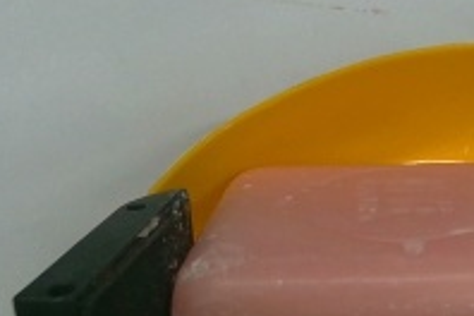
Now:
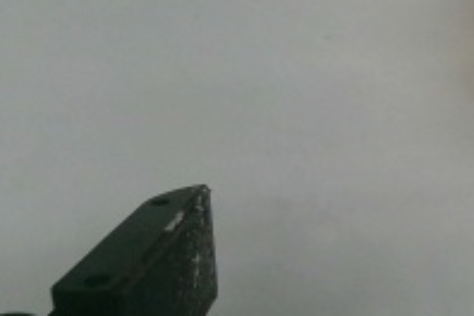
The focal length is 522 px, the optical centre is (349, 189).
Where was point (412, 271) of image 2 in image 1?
out of view
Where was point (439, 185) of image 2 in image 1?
out of view
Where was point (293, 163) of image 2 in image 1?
out of view
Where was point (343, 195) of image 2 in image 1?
out of view
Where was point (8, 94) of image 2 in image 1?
out of view
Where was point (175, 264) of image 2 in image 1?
on the gripper
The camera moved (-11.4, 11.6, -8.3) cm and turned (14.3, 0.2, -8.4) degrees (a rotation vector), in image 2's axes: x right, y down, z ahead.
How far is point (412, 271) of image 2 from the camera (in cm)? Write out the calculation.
Same point in image 1: out of view, so can't triangulate
Depth by eye ≈ 16.4 cm
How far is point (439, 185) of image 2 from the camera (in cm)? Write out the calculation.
Same point in image 1: out of view, so can't triangulate
Depth by eye ≈ 18.2 cm
